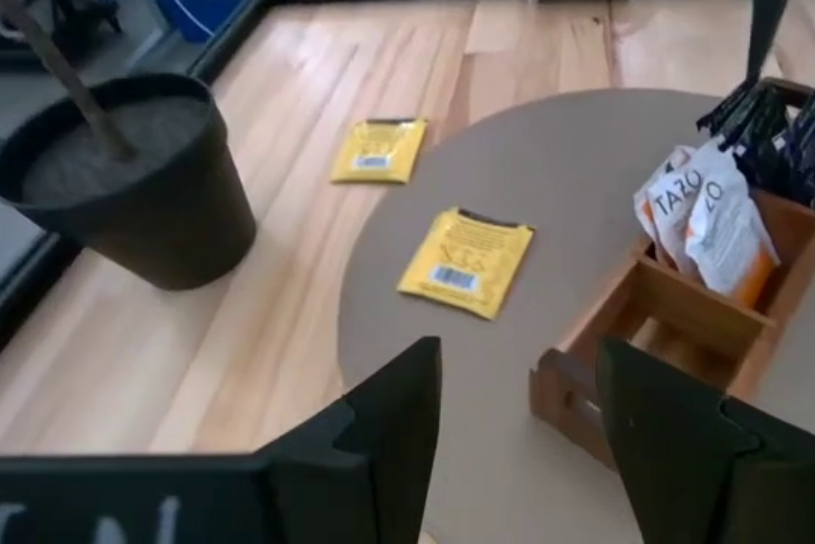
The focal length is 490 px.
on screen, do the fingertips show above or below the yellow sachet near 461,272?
below
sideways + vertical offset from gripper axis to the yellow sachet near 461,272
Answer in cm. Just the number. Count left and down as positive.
(2, 5)
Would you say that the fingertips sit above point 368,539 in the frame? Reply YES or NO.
YES
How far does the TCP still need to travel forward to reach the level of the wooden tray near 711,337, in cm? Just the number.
12
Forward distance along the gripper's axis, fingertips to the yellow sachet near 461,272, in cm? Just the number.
19
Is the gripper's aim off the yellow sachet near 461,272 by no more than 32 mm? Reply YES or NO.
NO
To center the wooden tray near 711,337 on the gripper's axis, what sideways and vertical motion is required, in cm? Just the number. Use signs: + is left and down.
(-11, 6)
